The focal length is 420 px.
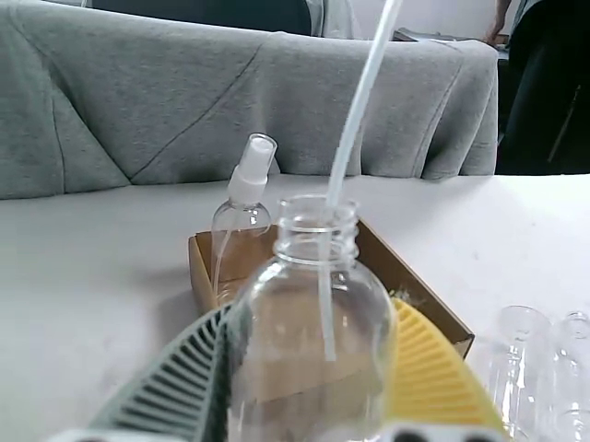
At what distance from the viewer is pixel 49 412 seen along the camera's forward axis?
0.25 meters

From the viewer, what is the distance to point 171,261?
37.4 centimetres

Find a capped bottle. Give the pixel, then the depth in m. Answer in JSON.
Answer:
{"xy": [242, 207], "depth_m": 0.292}

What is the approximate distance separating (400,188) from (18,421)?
17.26 inches

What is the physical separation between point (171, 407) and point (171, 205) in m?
0.39

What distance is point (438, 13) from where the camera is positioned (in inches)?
89.43

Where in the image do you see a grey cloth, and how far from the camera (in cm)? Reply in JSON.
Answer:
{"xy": [138, 100], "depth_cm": 38.8}

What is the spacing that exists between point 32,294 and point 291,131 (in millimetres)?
293

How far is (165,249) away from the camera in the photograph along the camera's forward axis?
0.39 meters

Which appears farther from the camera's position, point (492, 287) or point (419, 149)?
point (419, 149)

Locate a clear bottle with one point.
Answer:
(309, 322)

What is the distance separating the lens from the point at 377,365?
9.9 centimetres

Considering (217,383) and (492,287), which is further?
(492,287)

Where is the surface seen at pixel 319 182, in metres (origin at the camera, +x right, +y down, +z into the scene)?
(0.027, -0.050, 0.522)

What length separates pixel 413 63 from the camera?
0.44 m

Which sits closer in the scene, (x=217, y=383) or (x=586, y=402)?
(x=217, y=383)

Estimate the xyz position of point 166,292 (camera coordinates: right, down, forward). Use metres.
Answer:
(-0.107, 0.057, 0.341)

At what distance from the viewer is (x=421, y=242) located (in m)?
0.43

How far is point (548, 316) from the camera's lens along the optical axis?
0.34 metres

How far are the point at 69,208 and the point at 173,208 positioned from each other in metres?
0.11
